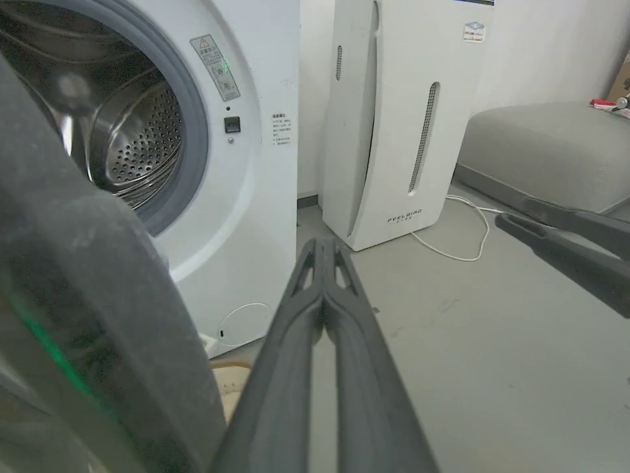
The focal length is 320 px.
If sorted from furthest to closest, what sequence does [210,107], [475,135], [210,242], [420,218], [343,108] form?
[475,135] > [420,218] > [343,108] > [210,242] > [210,107]

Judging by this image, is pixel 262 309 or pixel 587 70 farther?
pixel 587 70

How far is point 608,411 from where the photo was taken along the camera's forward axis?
60.2 cm

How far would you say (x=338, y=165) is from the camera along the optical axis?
3.112ft

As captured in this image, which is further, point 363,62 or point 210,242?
point 363,62

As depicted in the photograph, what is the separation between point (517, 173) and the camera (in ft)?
4.044

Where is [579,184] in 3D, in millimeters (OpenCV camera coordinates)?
(936, -182, 1055)

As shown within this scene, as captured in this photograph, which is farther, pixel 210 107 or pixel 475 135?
pixel 475 135

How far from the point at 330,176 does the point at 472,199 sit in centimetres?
73.0

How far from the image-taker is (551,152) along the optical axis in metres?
1.097

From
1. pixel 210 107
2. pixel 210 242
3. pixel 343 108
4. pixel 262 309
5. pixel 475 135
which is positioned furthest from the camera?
pixel 475 135

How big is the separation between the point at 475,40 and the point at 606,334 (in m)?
0.830

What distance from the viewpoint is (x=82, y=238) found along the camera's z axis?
79 millimetres

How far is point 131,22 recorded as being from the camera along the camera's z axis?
0.343 meters

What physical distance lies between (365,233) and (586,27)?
5.286 ft

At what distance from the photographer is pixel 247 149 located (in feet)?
1.598

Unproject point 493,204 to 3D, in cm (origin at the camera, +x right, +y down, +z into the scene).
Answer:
(76.2, -13.5, 131.5)

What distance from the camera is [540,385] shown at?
65.6 centimetres

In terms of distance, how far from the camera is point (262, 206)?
53.2 centimetres

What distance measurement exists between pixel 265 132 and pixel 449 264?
2.491 ft

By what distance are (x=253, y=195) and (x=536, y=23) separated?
1.530 m

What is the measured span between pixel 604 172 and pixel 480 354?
817 millimetres

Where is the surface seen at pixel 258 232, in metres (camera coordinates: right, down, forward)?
(-0.097, -0.006, 0.557)
